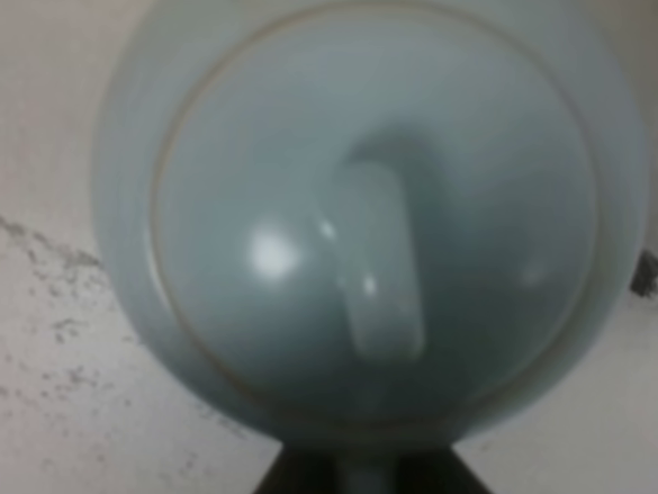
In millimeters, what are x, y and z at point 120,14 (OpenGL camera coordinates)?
(-41, 46, -136)

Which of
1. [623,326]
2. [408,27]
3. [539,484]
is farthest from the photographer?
[623,326]

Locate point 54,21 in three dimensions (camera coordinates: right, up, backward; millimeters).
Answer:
(-54, 45, -136)

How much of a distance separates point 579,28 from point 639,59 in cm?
1.4

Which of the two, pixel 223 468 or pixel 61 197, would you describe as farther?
pixel 61 197

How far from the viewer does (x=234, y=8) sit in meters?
0.133

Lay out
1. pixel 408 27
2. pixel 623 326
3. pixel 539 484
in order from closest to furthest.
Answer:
pixel 539 484 < pixel 408 27 < pixel 623 326

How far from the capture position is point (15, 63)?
0.139m

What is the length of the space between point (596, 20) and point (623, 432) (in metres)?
0.093

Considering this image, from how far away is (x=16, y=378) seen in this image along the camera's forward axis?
0.161 meters

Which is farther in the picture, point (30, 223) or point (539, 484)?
point (30, 223)

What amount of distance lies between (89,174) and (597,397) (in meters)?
0.125

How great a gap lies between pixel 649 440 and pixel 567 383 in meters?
0.025

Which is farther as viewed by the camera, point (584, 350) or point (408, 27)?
point (584, 350)

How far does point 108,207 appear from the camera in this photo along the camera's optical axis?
14.7cm

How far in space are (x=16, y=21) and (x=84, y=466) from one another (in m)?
0.104

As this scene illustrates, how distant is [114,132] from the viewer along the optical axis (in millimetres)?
142

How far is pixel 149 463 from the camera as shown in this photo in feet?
0.550

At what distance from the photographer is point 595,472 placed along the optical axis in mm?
89

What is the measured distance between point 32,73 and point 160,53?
2.7 centimetres

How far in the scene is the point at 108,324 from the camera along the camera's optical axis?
0.512 feet

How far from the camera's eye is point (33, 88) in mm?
140

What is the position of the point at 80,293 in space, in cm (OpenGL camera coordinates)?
(-5.6, -1.0, -15.4)
